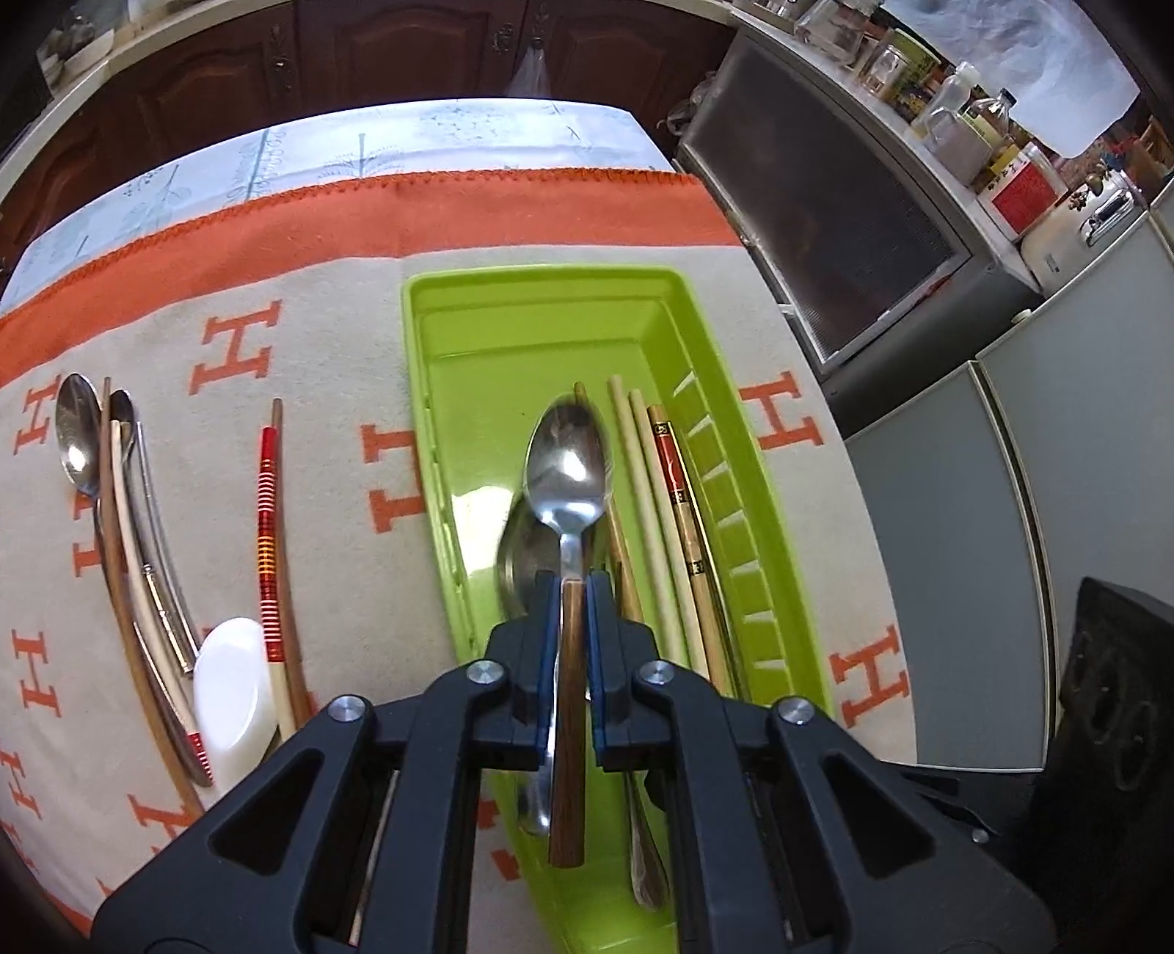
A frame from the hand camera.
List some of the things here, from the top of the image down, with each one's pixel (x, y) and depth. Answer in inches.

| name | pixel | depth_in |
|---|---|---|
| green plastic tray | [488, 351] | 7.2 |
| wooden chopstick | [668, 450] | 7.2 |
| wooden chopstick | [618, 553] | 6.5 |
| red striped chopstick | [266, 558] | 5.0 |
| wooden chopstick | [671, 641] | 6.2 |
| wooden chopstick | [697, 656] | 6.1 |
| wooden chopstick | [738, 682] | 6.2 |
| wooden chopstick | [299, 698] | 4.7 |

